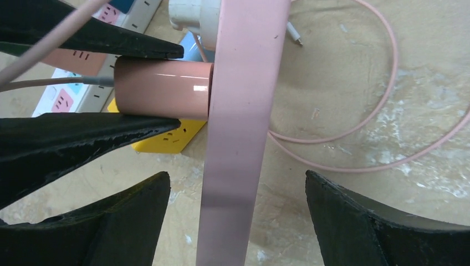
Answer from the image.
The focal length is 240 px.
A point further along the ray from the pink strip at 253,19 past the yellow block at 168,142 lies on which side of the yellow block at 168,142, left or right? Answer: left
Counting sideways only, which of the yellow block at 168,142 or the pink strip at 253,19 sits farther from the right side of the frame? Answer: the yellow block
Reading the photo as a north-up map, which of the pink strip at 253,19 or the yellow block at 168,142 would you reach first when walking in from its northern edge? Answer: the pink strip
